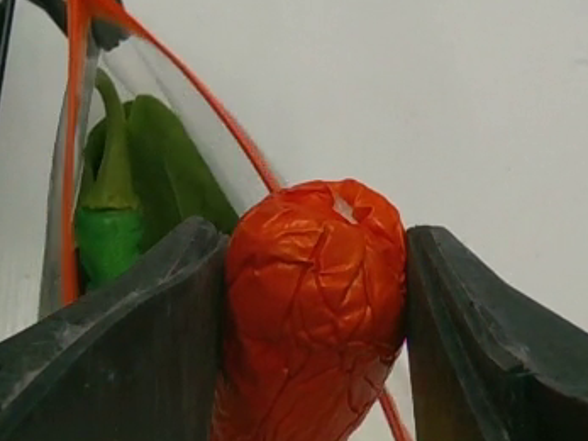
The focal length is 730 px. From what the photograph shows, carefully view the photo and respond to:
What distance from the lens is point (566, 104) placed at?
1.748ft

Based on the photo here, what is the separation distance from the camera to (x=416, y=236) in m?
0.128

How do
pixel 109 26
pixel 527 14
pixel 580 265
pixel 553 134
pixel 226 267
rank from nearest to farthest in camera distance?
1. pixel 226 267
2. pixel 109 26
3. pixel 580 265
4. pixel 553 134
5. pixel 527 14

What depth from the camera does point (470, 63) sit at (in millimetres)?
544

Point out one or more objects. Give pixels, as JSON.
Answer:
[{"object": "green pepper", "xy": [109, 229]}]

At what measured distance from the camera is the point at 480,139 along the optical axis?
51.1 cm

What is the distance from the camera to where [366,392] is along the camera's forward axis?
0.427ft

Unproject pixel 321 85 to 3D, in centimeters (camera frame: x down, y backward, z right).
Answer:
(-9.8, -52.4, 2.0)

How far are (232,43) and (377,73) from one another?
10.9 cm

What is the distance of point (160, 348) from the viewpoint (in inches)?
3.35

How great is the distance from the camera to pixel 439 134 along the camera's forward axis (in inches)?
20.12

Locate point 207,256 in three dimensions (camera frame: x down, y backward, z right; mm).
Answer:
(6, -122, -14)

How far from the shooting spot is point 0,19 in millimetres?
530

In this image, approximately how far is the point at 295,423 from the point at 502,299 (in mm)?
50

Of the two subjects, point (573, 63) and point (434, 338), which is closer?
point (434, 338)

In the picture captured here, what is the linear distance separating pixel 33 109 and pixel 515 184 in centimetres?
33.3

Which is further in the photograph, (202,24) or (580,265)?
(202,24)
